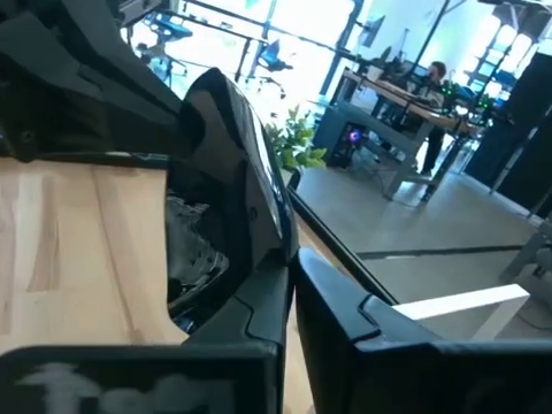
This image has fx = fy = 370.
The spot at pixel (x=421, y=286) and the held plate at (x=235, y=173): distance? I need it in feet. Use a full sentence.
A straight line from the spot at pixel (x=421, y=286) to the held plate at (x=235, y=173) would be 8.1 feet long.

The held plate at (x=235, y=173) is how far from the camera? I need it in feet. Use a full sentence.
In this image, the depth of the held plate at (x=235, y=173) is roughly 0.4 feet.

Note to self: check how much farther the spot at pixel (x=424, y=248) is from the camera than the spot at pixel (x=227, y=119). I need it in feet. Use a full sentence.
The additional distance from the camera to the spot at pixel (x=424, y=248), beyond the spot at pixel (x=227, y=119), is 9.0 feet.

